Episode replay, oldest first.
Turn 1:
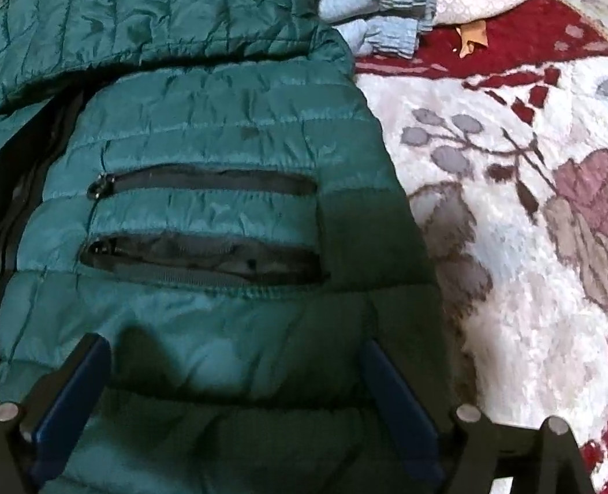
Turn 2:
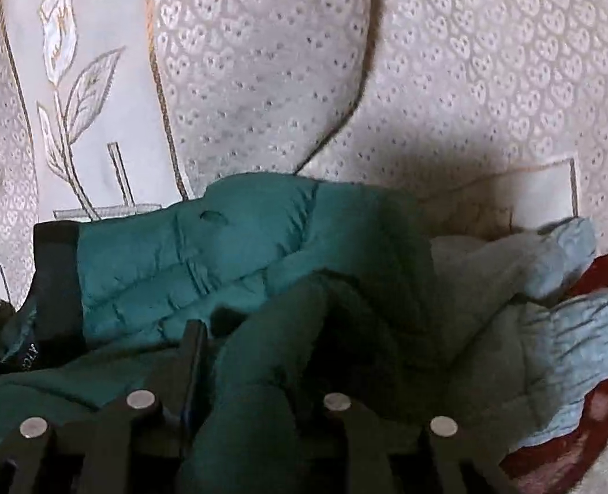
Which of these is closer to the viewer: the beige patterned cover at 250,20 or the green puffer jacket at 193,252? The beige patterned cover is closer.
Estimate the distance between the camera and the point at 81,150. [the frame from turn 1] 17.8 cm from the camera.
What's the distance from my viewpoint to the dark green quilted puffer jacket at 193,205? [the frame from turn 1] 15.3 cm or so.
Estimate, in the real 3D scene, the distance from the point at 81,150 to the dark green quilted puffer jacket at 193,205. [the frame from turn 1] Around 9.5 cm.
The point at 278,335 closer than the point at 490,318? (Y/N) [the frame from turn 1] Y
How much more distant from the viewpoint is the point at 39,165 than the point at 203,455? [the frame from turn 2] About 10.5 cm.
